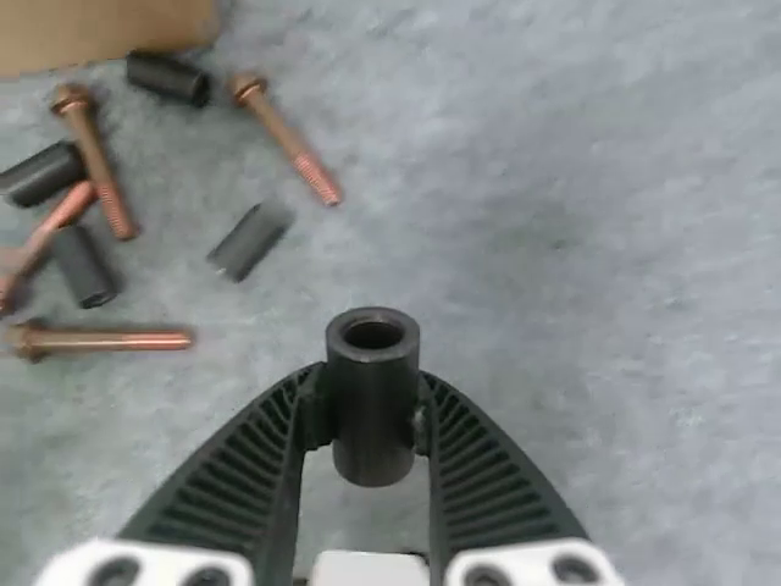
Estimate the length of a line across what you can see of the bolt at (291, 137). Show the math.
Real size ≈ 7.1 cm
Endpoints: (236, 75), (340, 193)
Apparent size = √((340 - 236)² + (193 - 75)²) = 157 px
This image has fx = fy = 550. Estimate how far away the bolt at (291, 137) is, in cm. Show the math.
Depth = focal length × real size / apparent size = 550 × 7.1 / 157 = 24.9 cm
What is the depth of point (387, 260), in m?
0.262
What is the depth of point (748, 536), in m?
0.249
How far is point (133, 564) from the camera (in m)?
0.072
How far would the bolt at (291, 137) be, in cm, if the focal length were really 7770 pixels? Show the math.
Depth = focal length × real size / apparent size = 7770 × 7.1 / 157 = 351.4 cm
